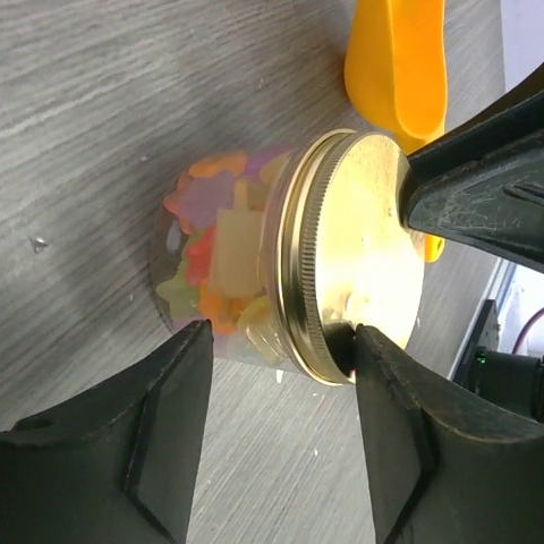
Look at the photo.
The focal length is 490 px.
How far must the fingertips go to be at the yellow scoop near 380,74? 14.3 cm, roughly.
